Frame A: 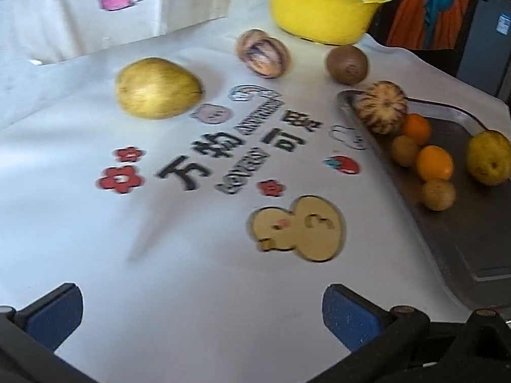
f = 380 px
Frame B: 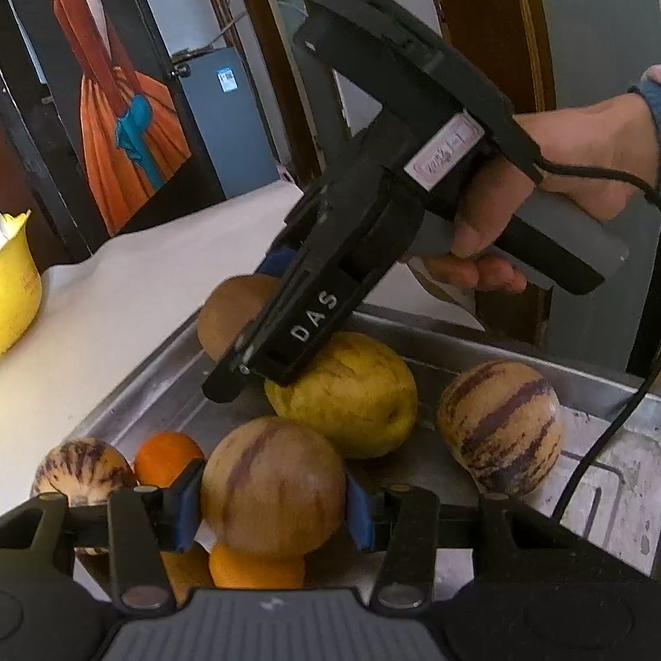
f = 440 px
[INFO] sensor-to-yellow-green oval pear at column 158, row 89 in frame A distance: 28.6 centimeters
